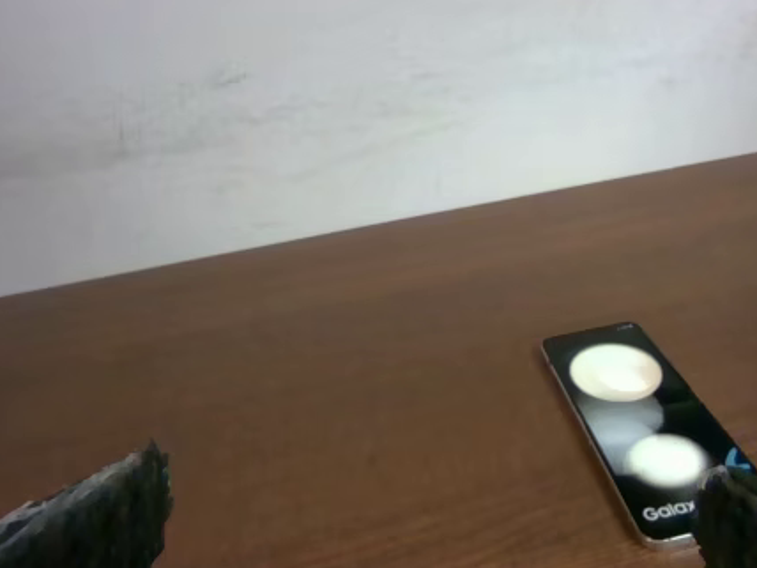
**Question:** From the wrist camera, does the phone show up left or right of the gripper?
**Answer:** The answer is right.

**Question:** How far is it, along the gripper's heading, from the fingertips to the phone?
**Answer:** Estimated 17.1 centimetres.

